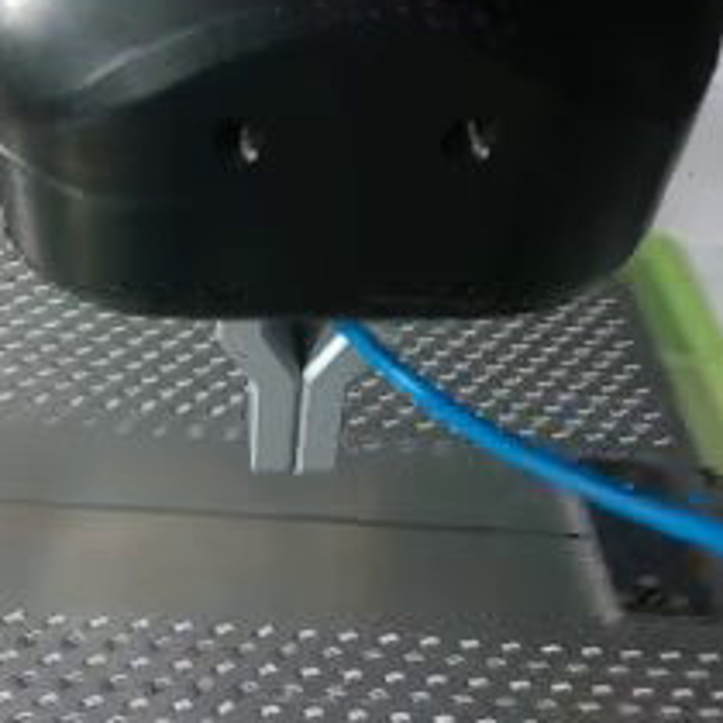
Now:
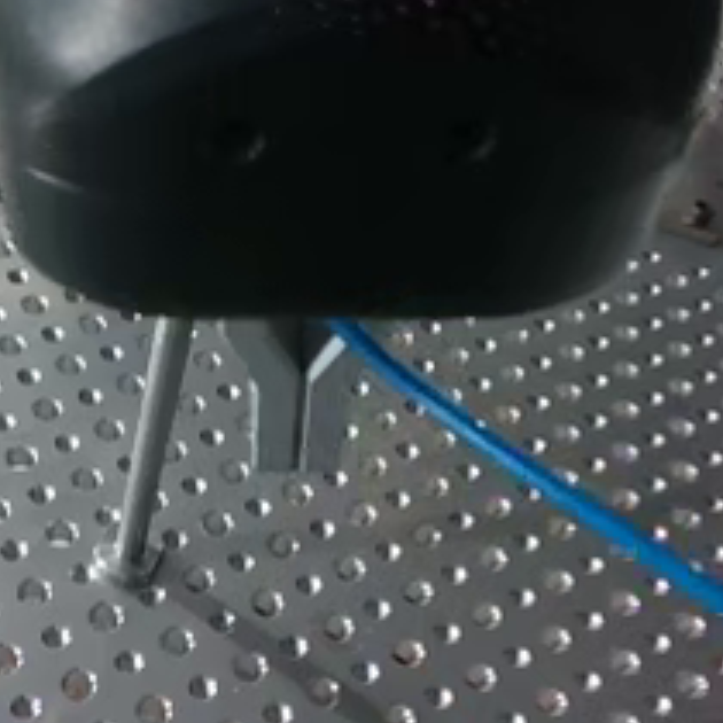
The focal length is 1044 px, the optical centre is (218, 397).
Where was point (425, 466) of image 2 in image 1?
out of view
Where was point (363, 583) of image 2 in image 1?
out of view
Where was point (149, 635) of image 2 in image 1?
out of view
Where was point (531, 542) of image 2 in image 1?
out of view
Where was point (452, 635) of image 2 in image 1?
out of view
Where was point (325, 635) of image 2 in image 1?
out of view
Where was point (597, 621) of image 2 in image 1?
out of view
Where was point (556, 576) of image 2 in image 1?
out of view
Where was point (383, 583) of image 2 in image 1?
out of view
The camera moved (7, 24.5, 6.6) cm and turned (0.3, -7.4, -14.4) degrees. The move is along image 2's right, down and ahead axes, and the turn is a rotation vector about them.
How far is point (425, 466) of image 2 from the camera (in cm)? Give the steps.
Same point in image 1: out of view, so can't triangulate
Depth by eye ≈ 33.0 cm
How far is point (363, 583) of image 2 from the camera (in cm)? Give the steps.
Same point in image 1: out of view, so can't triangulate
Depth by eye ≈ 29.8 cm
